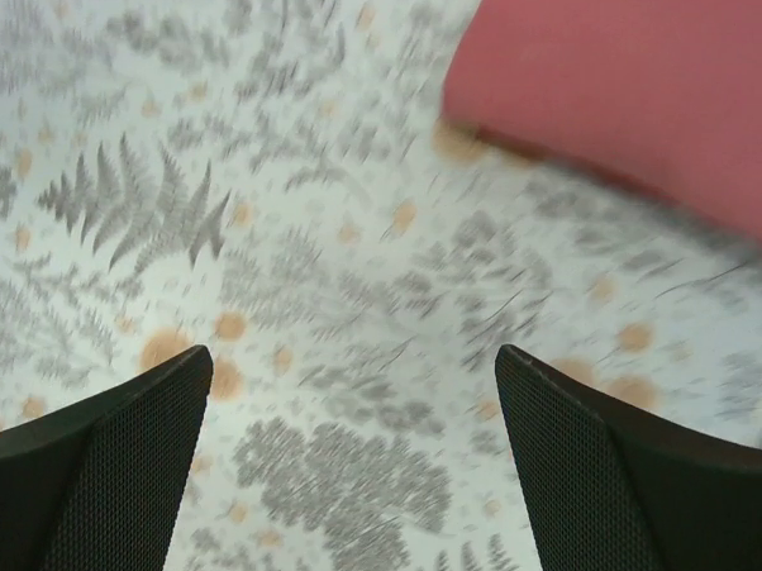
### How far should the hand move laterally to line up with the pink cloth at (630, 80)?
16.6 centimetres to the right

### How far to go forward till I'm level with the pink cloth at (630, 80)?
20.9 centimetres

